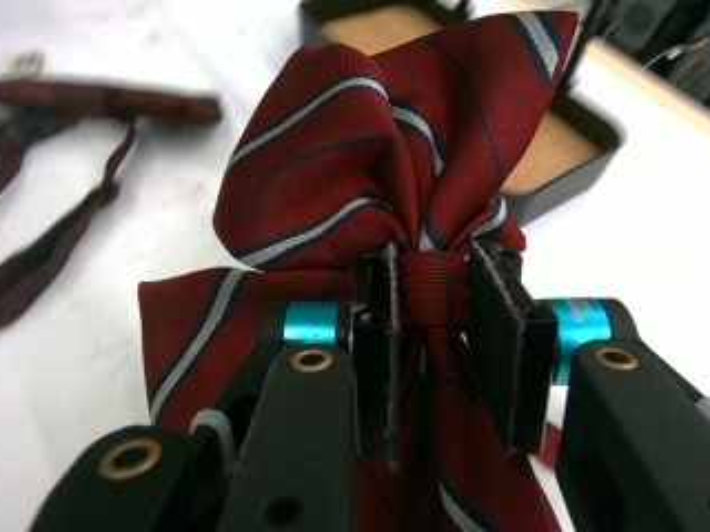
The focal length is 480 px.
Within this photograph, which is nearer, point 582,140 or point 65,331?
point 65,331

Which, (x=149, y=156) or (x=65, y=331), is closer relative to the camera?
(x=65, y=331)

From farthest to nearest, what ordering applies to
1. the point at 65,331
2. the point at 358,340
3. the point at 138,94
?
the point at 138,94 → the point at 65,331 → the point at 358,340

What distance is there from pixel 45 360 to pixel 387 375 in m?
0.17

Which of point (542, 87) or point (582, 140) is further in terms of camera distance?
point (582, 140)

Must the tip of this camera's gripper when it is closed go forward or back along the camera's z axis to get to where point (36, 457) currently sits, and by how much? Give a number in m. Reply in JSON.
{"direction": "forward", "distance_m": 0.057}

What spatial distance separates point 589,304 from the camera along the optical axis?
0.08 metres

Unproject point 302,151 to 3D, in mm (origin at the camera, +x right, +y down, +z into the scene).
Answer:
(-10, -23, 97)

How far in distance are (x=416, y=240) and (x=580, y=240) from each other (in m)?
0.18

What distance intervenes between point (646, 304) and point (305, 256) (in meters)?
0.20

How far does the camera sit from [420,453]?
0.09 meters

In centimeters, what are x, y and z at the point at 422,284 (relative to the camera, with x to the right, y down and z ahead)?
(1.3, 0.4, 9.5)

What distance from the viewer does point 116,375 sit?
187 mm

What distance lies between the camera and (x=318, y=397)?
2.45 inches

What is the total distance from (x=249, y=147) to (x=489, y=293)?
58 millimetres

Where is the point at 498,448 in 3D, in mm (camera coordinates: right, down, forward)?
(25, 32, 82)

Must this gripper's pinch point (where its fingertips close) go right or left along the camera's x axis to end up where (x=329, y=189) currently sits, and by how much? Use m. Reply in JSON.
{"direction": "left", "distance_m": 0.021}

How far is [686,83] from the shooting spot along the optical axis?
4.575 feet

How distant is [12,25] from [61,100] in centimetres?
12.3

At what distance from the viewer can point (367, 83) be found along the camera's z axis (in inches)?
3.80

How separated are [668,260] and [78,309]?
0.915 ft

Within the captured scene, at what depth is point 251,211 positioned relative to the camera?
99mm

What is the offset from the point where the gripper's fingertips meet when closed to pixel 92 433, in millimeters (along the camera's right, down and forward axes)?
(-108, 52, 62)

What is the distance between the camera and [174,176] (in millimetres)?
249

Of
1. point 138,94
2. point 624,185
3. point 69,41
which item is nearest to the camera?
point 138,94

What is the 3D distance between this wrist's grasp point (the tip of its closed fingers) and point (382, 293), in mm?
27

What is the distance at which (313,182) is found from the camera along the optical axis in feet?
0.32
